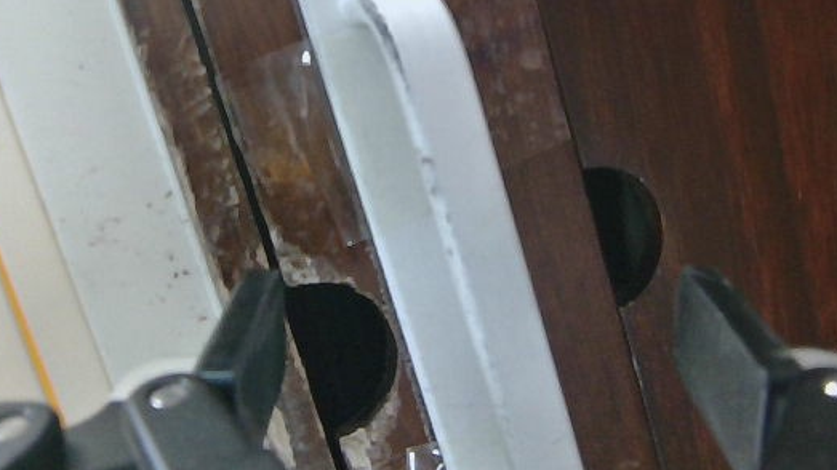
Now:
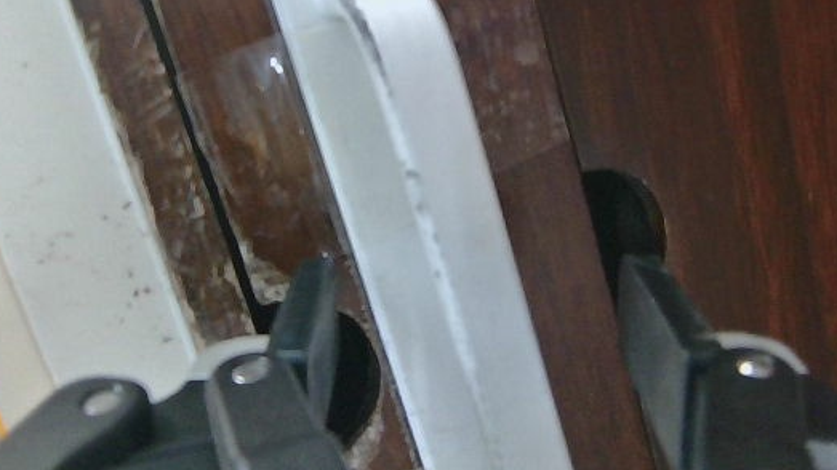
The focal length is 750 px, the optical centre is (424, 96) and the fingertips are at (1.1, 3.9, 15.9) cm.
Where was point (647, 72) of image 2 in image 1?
[642, 77]
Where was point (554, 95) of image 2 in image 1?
[556, 97]
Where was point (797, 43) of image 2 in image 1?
[785, 53]
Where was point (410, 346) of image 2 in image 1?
[424, 325]
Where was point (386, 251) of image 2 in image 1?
[402, 237]
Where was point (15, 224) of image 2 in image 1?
[69, 210]
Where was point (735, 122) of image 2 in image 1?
[726, 124]
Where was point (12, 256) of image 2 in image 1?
[66, 239]
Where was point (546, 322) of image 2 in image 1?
[551, 309]
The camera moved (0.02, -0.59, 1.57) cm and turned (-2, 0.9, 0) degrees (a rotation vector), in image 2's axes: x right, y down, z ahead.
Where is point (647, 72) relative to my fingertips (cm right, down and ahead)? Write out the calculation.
Match in image 1: (642, 77)
Lens distortion: small
Without the rotation = (642, 77) rotated by (2, -0.9, 0) degrees = (630, 51)
Parallax in y = 51 - 72 = -21 px
Pixels from centre = 51 - 96 = -45 px
Depth = (focal length * move down - pixels from centre * move ahead) / parallax = (750 * (-0.59) - (-45) * 1.57) / (-21) = (-442.5 - (-70.65)) / (-21) = -371.85 / (-21) = 17.7 cm
Right of the camera = (x - centre x) * depth / focal length = (647 - 424) * 17.7 / 750 = 5.3 cm
Down from the camera = (y - centre y) * depth / focal length = (72 - 96) * 17.7 / 750 = -0.6 cm
Offset = (right, down, depth) - fingertips = (5.3, -0.6, 17.7) - (1.1, 3.9, 15.9) = (4.2, -4.5, 1.8) cm
Would the fingertips close on that exact spot? no
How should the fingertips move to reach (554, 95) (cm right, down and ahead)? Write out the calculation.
Match in image 1: (556, 97)
Lens distortion: small
Without the rotation = (556, 97) rotated by (2, -0.9, 0) degrees = (544, 71)
Parallax in y = 71 - 95 = -24 px
Pixels from centre = 71 - 96 = -25 px
Depth = (focal length * move down - pixels from centre * move ahead) / parallax = (750 * (-0.59) - (-25) * 1.57) / (-24) = (-442.5 - (-39.25)) / (-24) = -403.25 / (-24) = 16.8 cm
Right of the camera = (x - centre x) * depth / focal length = (554 - 424) * 16.8 / 750 = 2.9 cm
Down from the camera = (y - centre y) * depth / focal length = (95 - 96) * 16.8 / 750 = 0.0 cm
Offset = (right, down, depth) - fingertips = (2.9, 0.0, 16.8) - (1.1, 3.9, 15.9) = (1.8, -3.9, 0.9) cm
Would the fingertips close on that exact spot? no
